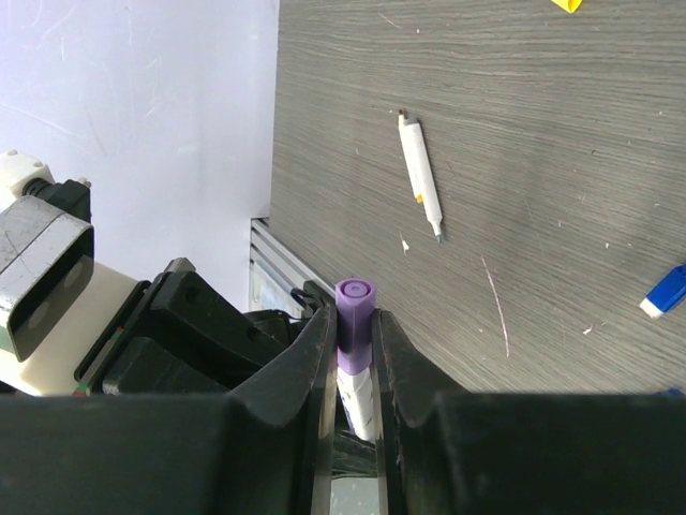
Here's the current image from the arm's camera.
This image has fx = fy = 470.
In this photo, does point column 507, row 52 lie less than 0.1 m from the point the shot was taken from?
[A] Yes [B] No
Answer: B
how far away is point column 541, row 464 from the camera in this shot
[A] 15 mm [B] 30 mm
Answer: B
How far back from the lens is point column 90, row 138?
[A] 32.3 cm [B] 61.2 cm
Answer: B
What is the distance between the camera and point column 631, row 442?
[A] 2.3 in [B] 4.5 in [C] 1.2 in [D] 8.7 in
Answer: C
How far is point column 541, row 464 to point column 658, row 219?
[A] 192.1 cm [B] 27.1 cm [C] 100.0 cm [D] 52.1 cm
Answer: B
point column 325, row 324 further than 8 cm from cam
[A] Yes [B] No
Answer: A
